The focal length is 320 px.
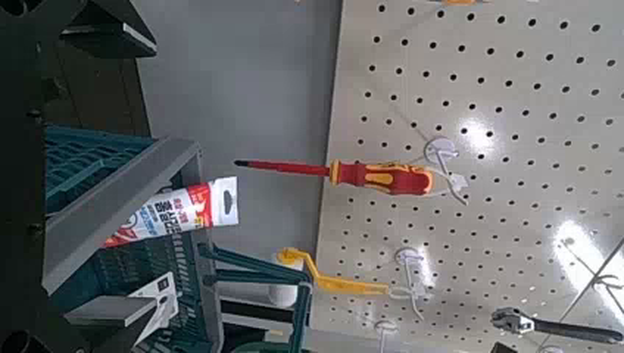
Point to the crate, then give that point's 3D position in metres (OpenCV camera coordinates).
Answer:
(86, 159), at (-0.177, -0.016, 0.245)

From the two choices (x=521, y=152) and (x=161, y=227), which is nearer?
(x=161, y=227)

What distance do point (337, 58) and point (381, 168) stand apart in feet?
0.432

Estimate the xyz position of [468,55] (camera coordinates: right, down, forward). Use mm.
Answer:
(159, -129, 326)

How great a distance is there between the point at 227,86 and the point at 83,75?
152 mm

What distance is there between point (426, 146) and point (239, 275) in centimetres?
26.4

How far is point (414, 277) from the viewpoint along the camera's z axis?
49.3cm

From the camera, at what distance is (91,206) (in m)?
0.189

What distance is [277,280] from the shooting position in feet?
1.145

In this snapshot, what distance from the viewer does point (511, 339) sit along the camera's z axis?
0.539 meters

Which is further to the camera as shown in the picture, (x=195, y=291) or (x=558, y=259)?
(x=558, y=259)

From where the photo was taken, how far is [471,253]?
0.455 metres

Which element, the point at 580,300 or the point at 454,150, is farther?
the point at 580,300

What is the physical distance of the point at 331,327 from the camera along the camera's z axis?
583mm

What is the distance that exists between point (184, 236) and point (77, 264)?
0.173 m

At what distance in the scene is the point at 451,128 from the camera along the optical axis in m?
0.367

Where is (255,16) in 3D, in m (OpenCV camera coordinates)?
(-0.067, -0.186, 0.361)

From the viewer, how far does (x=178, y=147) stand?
0.851 feet
